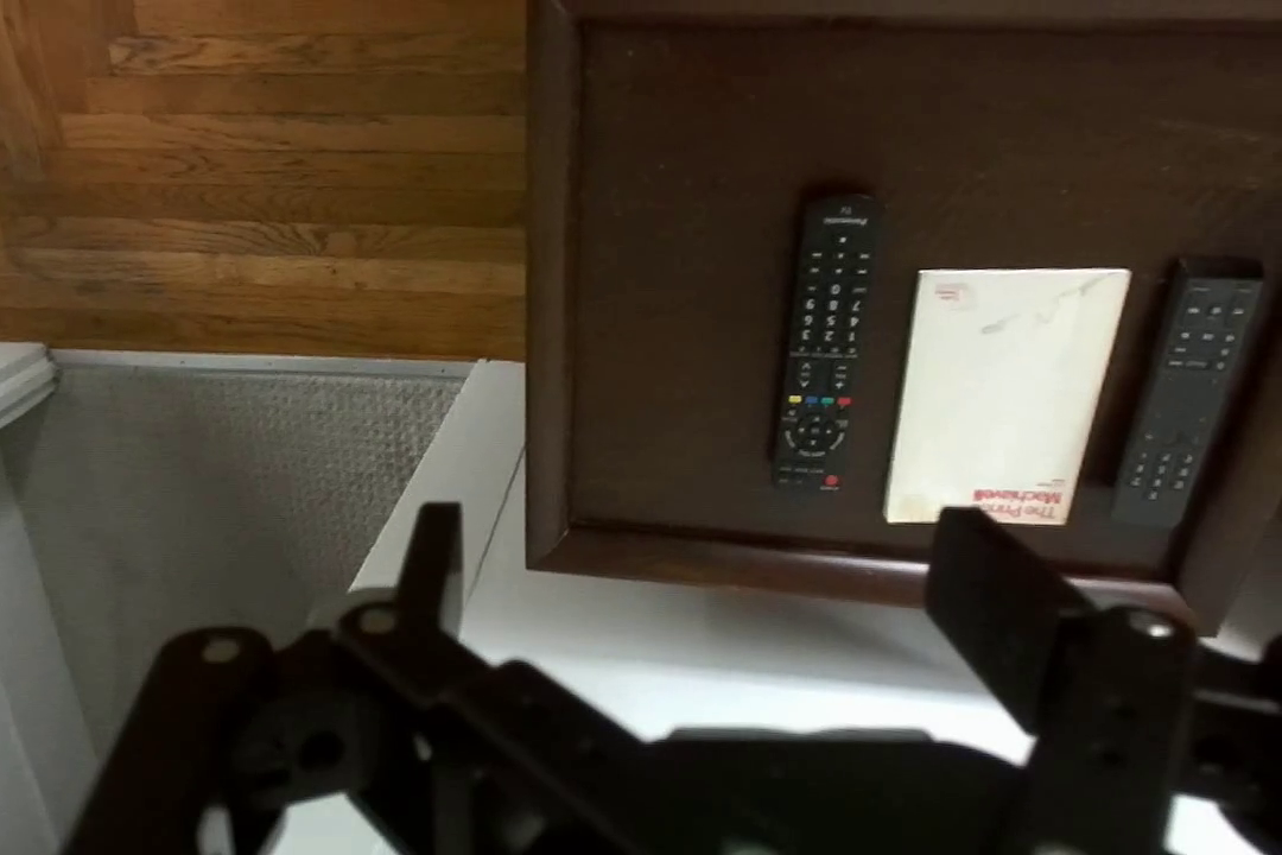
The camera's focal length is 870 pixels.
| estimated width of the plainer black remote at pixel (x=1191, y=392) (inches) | 2.0 |
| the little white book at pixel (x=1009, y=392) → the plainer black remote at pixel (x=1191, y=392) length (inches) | 4.0 |
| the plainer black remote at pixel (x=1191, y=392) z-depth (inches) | 21.6 |
